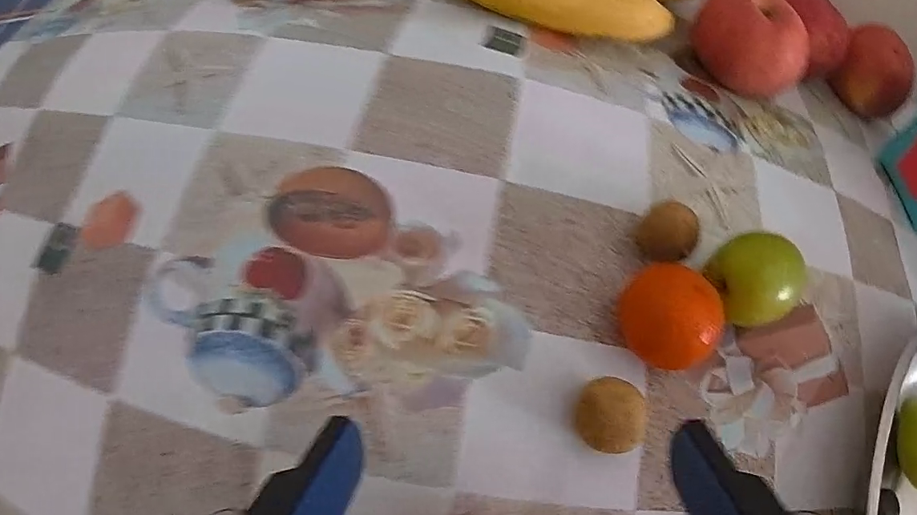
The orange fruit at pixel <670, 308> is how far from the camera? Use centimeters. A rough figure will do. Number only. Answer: 16
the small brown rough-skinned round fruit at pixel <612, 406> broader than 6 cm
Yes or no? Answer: No.
